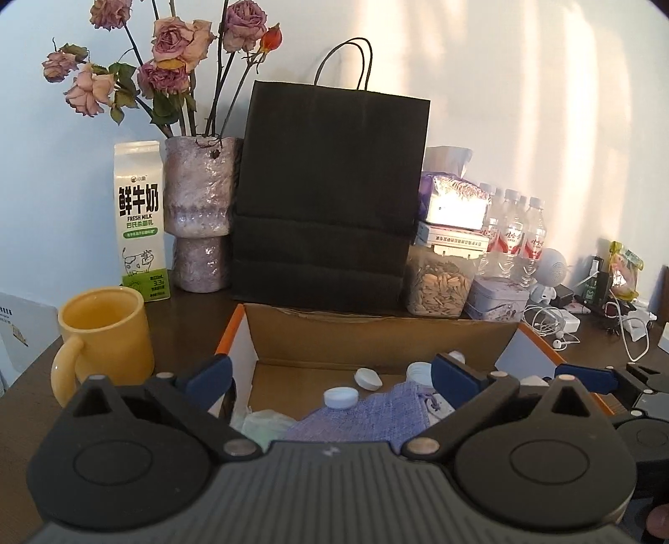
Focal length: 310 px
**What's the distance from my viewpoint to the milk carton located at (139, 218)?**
The milk carton located at (139, 218) has a depth from the camera of 36.6cm.

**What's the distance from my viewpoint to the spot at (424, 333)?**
The spot at (424, 333) has a depth from the camera of 32.7cm.

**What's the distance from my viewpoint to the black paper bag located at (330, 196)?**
The black paper bag located at (330, 196) has a depth from the camera of 42.5cm.

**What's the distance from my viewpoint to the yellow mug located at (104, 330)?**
The yellow mug located at (104, 330) has a depth from the camera of 21.2cm.

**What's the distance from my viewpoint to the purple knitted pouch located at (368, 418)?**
The purple knitted pouch located at (368, 418) has a depth from the camera of 22.3cm.

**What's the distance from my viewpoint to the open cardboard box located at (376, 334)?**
The open cardboard box located at (376, 334) has a depth from the camera of 32.2cm.

